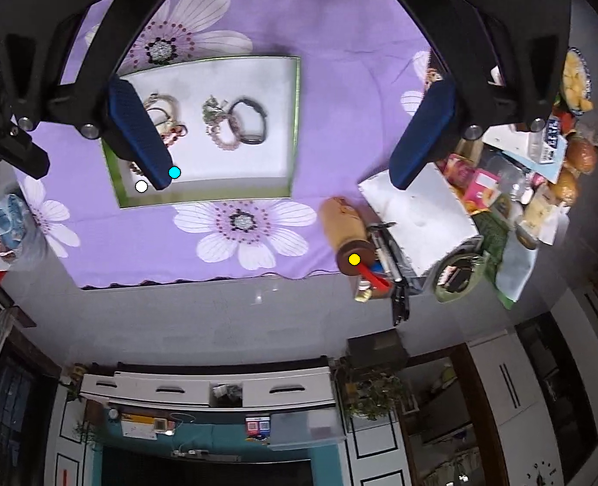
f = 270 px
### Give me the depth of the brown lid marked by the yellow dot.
The brown lid marked by the yellow dot appears at a camera distance of 39.1 cm.

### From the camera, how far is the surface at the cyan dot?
The surface at the cyan dot lies at roughly 40.2 cm from the camera.

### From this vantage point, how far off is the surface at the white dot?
From the lens, the surface at the white dot is about 39.9 cm away.

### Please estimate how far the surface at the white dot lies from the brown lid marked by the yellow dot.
The real-world distance between the surface at the white dot and the brown lid marked by the yellow dot is approximately 37.8 cm.

